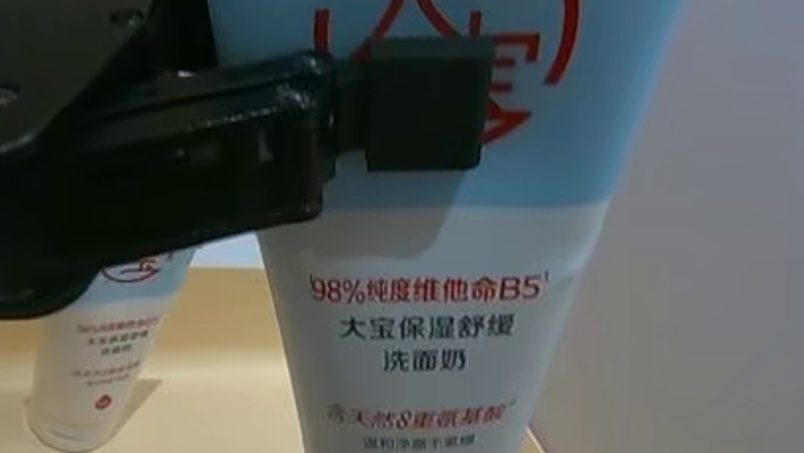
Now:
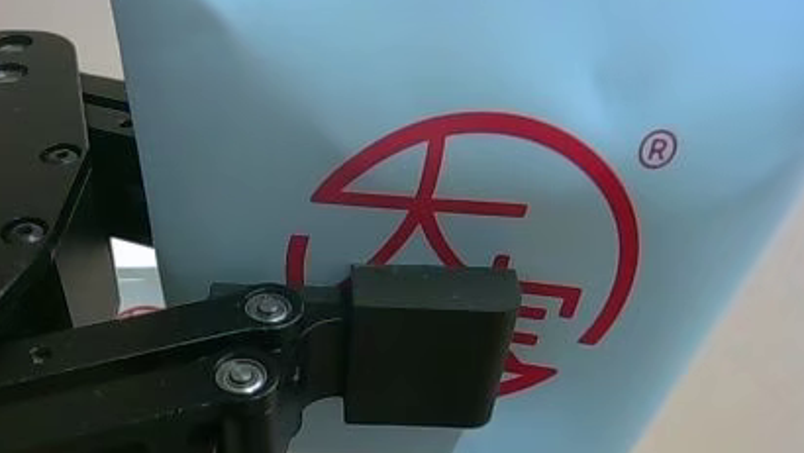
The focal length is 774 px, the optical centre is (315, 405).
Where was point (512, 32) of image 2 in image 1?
out of view
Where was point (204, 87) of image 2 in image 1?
out of view
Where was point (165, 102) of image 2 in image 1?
out of view
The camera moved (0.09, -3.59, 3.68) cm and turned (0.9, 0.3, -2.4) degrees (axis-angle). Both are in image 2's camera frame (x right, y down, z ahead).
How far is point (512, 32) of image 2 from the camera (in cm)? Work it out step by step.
Same point in image 1: out of view, so can't triangulate
Estimated depth ≈ 7.3 cm
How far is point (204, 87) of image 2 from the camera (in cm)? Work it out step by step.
Same point in image 1: out of view, so can't triangulate
Estimated depth ≈ 7.8 cm
